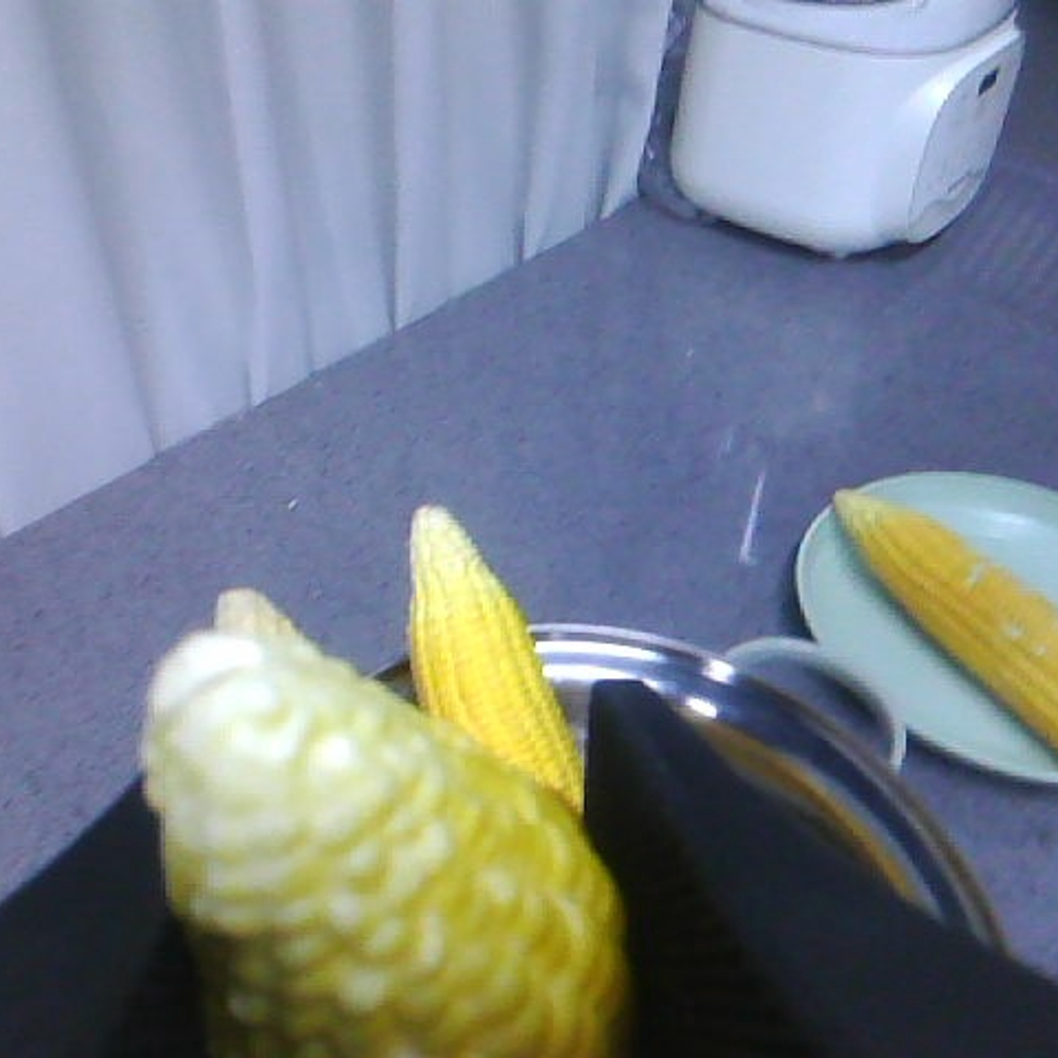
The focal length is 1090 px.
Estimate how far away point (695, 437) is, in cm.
67.8
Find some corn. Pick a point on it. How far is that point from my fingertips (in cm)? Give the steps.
Where the fingertips would meet: at (428, 750), depth: about 12.0 cm
Corn: at (1056, 677), depth: about 48.8 cm
Ahead = object depth - fingertip depth = 48.8 - 12.0 = 36.8 cm
Right of the fingertips: about 28.0 cm
Down from the fingertips: about 5.9 cm
Distance = sqrt(ahead^2 + right^2 + down^2) = sqrt(36.8^2 + 28.0^2 + 5.9^2) = 46.6 cm
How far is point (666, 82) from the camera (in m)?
0.826
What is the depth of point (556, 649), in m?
0.396
